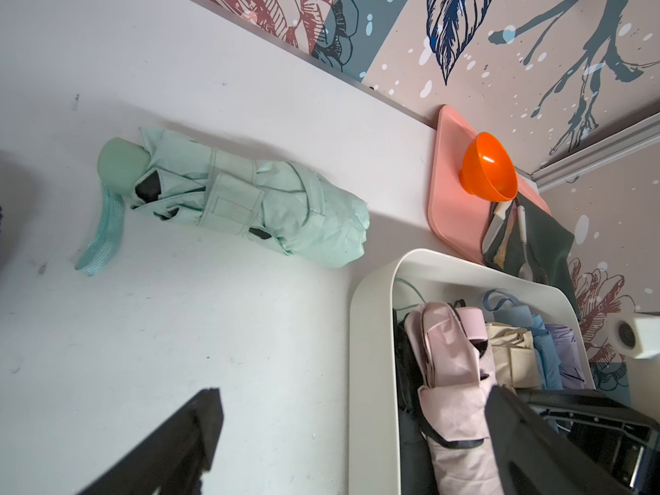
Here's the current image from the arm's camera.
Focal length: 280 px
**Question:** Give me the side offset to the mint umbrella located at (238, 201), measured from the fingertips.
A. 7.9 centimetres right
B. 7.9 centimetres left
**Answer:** B

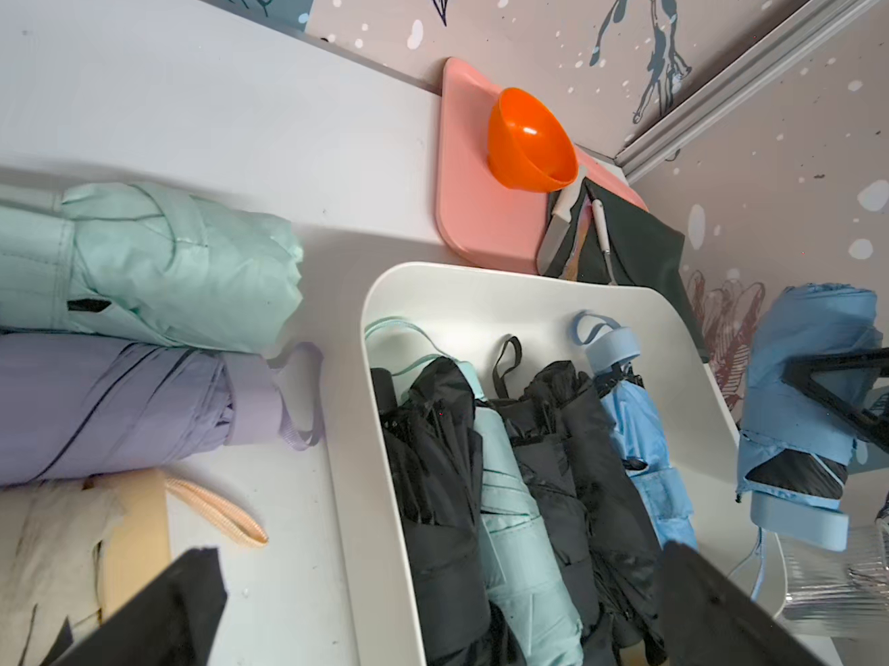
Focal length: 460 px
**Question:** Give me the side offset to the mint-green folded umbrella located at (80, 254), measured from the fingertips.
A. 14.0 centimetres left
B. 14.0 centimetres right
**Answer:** A

